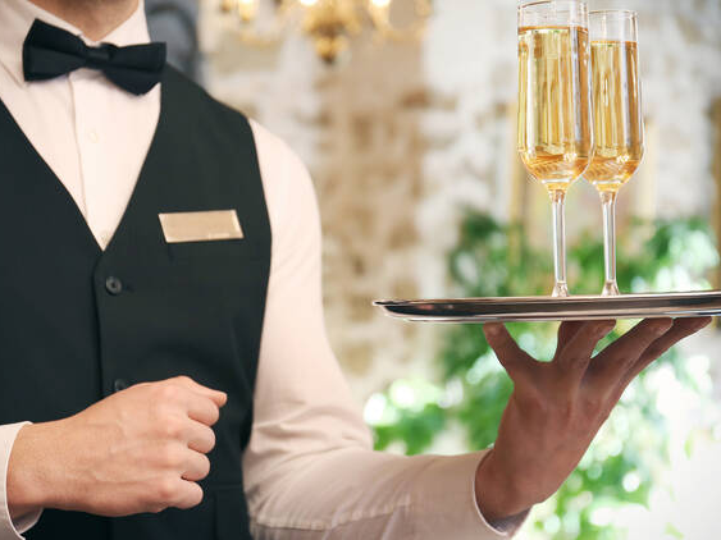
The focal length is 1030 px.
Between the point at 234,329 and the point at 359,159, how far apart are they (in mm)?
2875

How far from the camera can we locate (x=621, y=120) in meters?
1.08

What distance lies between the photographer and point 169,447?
3.56ft

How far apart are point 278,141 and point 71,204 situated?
41 cm

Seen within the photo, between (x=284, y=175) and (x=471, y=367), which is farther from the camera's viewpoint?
(x=471, y=367)

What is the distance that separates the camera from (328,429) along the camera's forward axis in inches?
59.8

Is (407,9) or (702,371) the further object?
(702,371)

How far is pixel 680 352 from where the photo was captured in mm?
4622

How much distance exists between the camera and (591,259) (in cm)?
418

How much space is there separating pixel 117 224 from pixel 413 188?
300 centimetres

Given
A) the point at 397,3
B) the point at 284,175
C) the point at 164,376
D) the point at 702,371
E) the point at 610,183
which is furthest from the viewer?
the point at 702,371

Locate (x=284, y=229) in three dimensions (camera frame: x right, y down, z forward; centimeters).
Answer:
(-11, -6, 155)

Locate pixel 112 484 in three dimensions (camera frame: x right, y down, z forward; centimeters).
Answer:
(-26, 22, 108)

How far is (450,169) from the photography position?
175 inches

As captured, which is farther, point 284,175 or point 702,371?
point 702,371

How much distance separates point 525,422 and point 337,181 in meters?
3.15

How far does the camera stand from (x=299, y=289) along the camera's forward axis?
1519 millimetres

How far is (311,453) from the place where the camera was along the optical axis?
4.92ft

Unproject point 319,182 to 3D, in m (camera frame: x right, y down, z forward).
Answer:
(-0.17, -0.36, 4.19)

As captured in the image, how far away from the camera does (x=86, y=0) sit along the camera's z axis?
1.43 meters

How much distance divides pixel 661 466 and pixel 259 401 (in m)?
2.93

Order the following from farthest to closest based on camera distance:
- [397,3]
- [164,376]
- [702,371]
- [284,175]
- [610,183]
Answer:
[702,371]
[397,3]
[284,175]
[164,376]
[610,183]

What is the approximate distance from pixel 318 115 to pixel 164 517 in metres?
2.94
